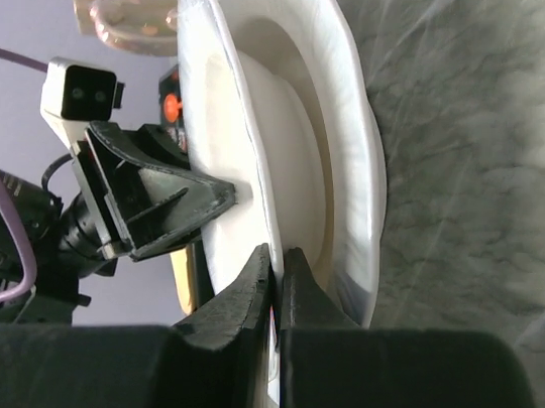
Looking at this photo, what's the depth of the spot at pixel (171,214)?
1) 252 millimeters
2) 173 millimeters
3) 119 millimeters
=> 1)
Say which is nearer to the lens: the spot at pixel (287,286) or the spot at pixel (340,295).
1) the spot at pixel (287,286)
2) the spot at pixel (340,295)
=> 1)
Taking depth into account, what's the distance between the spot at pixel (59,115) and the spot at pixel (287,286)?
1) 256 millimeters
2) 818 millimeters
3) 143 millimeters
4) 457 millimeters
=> 1)
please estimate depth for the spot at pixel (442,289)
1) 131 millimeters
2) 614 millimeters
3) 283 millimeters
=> 1)
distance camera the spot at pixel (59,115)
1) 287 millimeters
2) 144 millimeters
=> 1)
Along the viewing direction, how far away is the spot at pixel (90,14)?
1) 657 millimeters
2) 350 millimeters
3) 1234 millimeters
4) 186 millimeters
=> 2)
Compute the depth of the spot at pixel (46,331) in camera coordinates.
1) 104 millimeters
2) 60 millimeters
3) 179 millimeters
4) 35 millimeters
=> 4)
